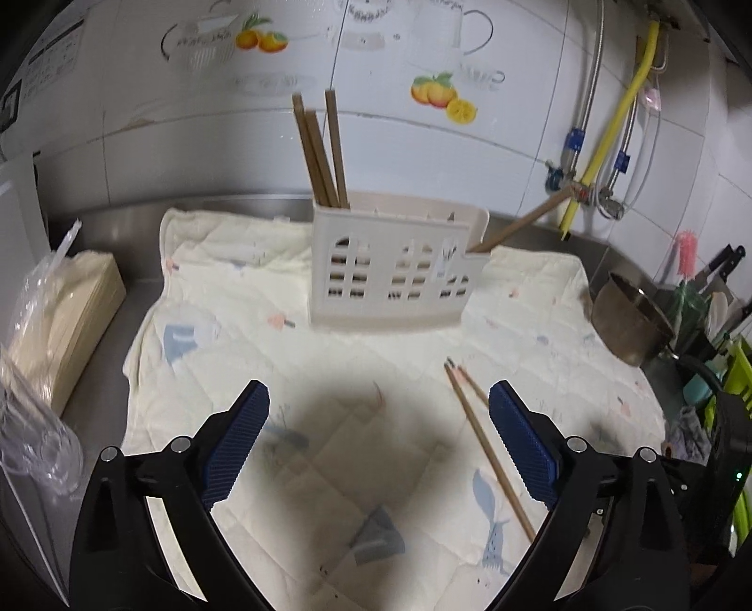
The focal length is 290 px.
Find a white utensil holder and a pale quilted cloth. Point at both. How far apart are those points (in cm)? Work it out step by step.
White utensil holder: at (393, 263), depth: about 27.4 cm
Pale quilted cloth: at (366, 497), depth: about 18.4 cm
Offset in the image plane: about 18.6 cm
Depth offset = 27.4 - 18.4 = 9.0 cm
Total distance = sqrt(offset in the image plane^2 + depth offset^2) = sqrt(18.6^2 + 9.0^2) = 20.7 cm
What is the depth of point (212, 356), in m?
0.253
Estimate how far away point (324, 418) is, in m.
0.233
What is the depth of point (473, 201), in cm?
41.1
